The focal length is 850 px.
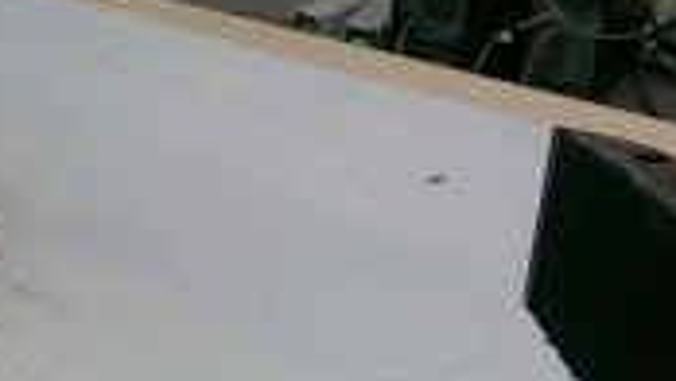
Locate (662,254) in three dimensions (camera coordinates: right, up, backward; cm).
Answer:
(3.2, -0.7, -9.4)

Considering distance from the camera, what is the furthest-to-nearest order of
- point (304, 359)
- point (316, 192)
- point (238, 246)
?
point (316, 192)
point (238, 246)
point (304, 359)

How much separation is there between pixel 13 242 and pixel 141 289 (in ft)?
0.23

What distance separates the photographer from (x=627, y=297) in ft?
0.33

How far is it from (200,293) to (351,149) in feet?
0.43

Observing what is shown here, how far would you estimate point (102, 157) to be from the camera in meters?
0.42

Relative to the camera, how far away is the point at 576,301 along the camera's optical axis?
4.30 inches

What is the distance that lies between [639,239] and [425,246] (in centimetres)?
26.5

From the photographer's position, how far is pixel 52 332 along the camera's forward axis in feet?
1.01

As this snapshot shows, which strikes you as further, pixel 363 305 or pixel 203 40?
pixel 203 40

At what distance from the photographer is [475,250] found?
1.188 ft

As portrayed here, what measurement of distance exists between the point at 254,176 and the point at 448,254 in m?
0.10

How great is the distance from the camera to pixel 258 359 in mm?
301

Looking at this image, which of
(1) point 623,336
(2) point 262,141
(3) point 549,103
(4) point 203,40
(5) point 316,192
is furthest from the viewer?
(4) point 203,40

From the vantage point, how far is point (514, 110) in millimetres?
476

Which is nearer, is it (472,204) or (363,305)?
(363,305)

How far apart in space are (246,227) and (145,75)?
0.18 metres

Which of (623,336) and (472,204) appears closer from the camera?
(623,336)

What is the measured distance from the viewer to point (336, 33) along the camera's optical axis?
1.98 m

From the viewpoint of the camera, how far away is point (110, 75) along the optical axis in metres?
0.51

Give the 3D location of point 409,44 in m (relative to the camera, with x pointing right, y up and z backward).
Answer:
(0.134, 0.293, -1.775)

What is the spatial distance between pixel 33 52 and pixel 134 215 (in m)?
0.22

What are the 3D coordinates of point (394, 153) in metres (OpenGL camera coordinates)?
(0.025, 0.018, -0.426)
